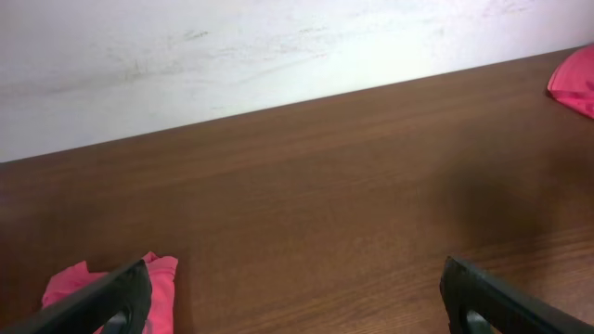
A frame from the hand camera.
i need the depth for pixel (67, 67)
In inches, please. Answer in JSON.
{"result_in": 19}

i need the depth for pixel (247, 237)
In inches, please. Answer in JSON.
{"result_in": 17}

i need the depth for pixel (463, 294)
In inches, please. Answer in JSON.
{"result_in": 3}

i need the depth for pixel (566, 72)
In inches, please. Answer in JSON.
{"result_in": 24}

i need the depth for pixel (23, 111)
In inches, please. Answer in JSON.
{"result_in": 20}

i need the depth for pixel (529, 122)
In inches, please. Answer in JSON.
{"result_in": 21}

